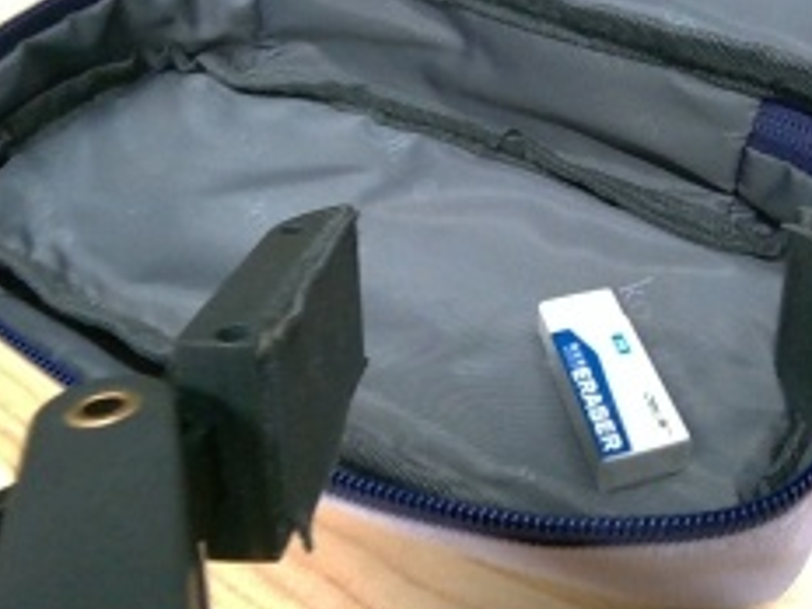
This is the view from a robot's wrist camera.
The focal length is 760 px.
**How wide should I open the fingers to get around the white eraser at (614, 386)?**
1.9 cm

